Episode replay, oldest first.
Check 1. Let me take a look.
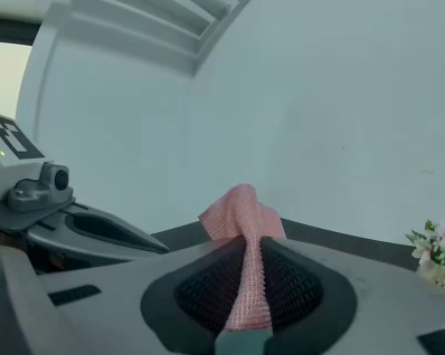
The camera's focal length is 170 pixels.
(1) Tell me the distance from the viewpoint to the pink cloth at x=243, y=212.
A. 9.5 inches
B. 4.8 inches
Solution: B
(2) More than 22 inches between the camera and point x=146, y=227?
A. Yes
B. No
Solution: A
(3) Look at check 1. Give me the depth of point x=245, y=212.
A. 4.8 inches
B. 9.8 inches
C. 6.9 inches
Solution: A
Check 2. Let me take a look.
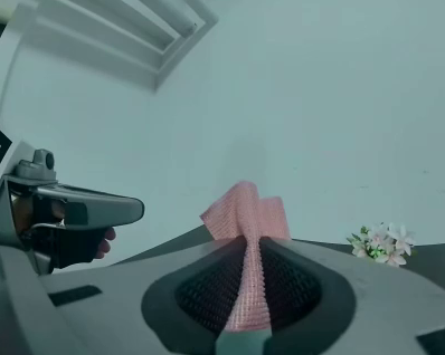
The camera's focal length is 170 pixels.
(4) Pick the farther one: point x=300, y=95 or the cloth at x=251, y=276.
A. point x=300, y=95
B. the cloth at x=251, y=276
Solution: A
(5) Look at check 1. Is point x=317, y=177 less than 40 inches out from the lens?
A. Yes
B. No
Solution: A
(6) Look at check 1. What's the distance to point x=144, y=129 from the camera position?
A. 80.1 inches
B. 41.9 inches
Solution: B
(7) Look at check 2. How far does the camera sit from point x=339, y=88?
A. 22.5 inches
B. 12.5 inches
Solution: A
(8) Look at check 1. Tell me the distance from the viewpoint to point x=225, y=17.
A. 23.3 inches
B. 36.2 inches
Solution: B
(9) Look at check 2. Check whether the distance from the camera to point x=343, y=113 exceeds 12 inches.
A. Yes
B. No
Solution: A
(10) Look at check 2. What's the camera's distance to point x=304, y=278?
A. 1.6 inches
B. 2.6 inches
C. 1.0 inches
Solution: B
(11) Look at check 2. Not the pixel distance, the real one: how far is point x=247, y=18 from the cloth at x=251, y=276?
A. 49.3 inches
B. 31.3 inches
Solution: A
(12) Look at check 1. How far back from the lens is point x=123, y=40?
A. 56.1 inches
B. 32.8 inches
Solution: B
